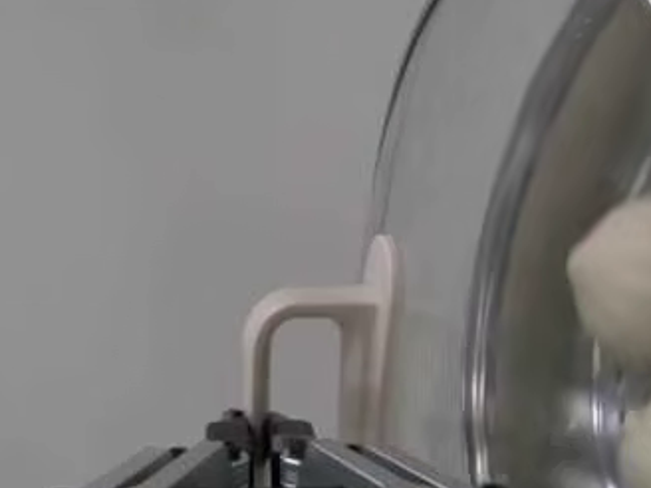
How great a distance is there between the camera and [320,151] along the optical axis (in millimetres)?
571

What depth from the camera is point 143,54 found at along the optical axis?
0.55 m

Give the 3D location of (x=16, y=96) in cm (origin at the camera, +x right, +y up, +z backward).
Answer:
(-26.9, 13.0, -54.1)

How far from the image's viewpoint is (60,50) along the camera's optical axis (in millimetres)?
540

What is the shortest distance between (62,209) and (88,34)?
152 mm

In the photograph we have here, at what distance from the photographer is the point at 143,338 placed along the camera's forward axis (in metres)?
0.58

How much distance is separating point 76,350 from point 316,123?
0.974 ft

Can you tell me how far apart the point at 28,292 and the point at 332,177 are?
0.29 meters

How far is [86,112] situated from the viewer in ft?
1.80

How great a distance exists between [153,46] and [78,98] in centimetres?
7.9

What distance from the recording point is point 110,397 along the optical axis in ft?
1.90

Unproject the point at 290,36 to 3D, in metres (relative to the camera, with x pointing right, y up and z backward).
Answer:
(-0.031, 0.174, -0.558)

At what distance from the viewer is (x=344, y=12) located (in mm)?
559

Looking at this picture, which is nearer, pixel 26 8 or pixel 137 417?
pixel 26 8

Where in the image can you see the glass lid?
[534,241]

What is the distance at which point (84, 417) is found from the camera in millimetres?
578
